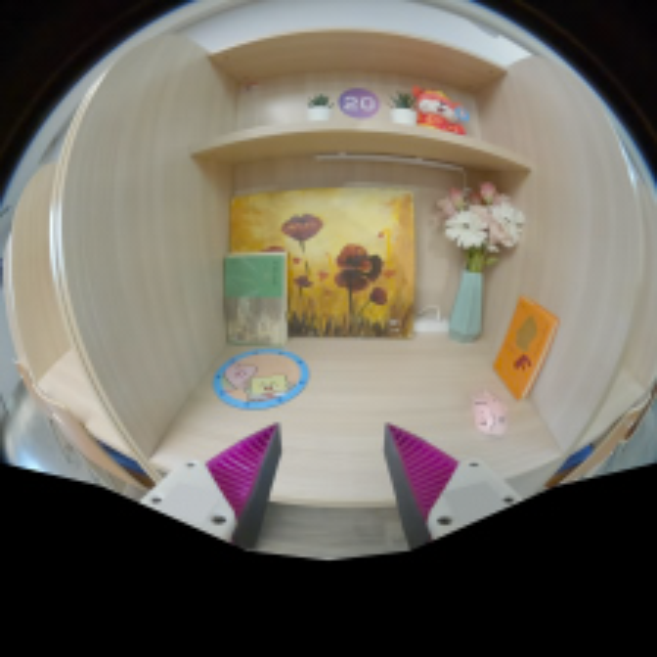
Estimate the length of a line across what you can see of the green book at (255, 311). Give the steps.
Real size ≈ 23.8 cm
Edge pixels: (255, 253), (255, 344)
Size in the image = 344 - 253 = 91 px
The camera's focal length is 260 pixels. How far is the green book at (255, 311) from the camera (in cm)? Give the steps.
Distance from the camera = focal length × real size / size in the image = 260 × 23.8 / 91 = 68.0 cm
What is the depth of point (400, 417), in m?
0.427
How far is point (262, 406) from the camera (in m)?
0.459
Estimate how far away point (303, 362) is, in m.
0.596
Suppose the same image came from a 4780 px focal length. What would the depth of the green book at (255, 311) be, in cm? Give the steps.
Distance from the camera = focal length × real size / size in the image = 4780 × 23.8 / 91 = 1250.2 cm
